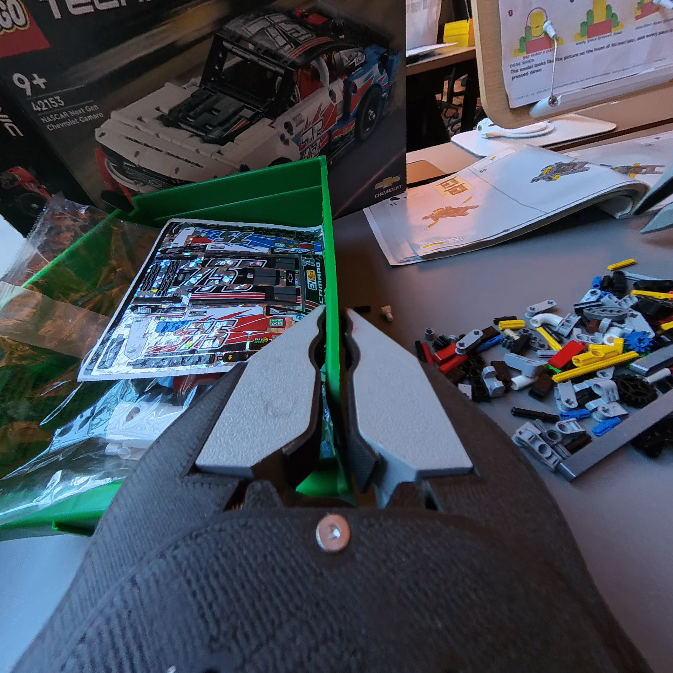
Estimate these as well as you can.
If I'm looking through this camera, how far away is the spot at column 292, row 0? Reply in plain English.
In camera coordinates, the spot at column 292, row 0 has a depth of 0.265 meters.

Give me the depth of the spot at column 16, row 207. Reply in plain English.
The spot at column 16, row 207 has a depth from the camera of 0.259 meters.

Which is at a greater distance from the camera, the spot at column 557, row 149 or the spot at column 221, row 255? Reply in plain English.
Of the spot at column 557, row 149 and the spot at column 221, row 255, the camera is farther from the spot at column 557, row 149.

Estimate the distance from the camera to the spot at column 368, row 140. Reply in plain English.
The range from the camera to the spot at column 368, row 140 is 0.369 meters.

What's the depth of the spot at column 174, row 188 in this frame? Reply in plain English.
From the viewpoint of this photo, the spot at column 174, row 188 is 0.294 meters away.

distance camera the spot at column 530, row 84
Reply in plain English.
The spot at column 530, row 84 appears at a camera distance of 0.372 meters.

